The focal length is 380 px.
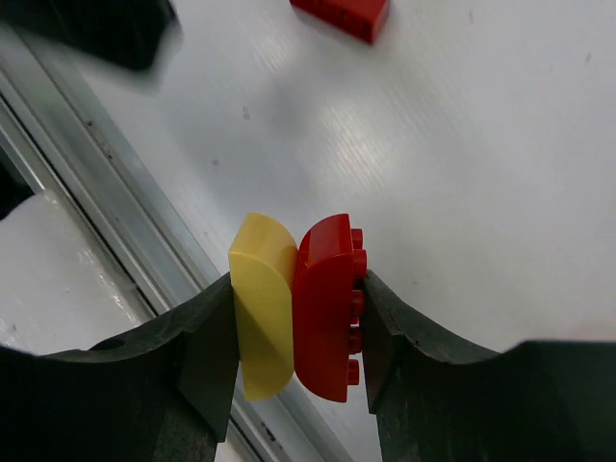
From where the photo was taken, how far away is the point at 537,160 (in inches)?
9.53

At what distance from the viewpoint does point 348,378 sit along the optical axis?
13.4cm

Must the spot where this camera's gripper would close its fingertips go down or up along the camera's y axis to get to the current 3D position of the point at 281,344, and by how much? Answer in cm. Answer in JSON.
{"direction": "down", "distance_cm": 2.0}

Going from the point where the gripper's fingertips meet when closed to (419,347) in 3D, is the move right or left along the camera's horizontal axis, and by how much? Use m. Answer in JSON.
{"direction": "right", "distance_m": 0.025}

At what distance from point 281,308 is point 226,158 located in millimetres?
172

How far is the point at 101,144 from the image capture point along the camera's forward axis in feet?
0.922

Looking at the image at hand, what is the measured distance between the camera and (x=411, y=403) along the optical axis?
0.203ft

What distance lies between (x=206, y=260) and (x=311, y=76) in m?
0.149

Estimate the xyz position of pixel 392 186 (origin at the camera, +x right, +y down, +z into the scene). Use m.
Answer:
(0.051, -0.028, 0.254)

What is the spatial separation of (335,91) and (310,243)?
0.161 metres

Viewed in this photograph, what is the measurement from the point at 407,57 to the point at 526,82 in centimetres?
7.7

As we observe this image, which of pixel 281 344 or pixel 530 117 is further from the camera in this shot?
pixel 530 117

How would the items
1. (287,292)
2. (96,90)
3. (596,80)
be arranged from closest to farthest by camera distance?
(287,292) < (596,80) < (96,90)

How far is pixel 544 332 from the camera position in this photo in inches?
9.70

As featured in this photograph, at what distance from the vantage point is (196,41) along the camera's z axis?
10.42 inches

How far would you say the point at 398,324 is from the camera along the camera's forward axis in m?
0.088

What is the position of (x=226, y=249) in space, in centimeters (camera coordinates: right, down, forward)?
(-6.4, 1.5, 27.0)

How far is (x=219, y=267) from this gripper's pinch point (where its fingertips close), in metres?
0.138

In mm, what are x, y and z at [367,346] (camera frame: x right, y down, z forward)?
(16, 36, 116)

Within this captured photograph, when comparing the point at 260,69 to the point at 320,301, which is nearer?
the point at 320,301

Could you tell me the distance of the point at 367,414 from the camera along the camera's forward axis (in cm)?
26.5

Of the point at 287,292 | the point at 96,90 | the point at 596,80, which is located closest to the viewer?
the point at 287,292

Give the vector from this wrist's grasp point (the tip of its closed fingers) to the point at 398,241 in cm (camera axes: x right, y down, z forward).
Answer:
(6.1, -1.0, 10.6)

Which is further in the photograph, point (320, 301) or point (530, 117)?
point (530, 117)

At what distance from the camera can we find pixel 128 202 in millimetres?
282

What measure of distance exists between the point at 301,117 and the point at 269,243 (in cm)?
15.6

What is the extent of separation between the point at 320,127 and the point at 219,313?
18.0 centimetres
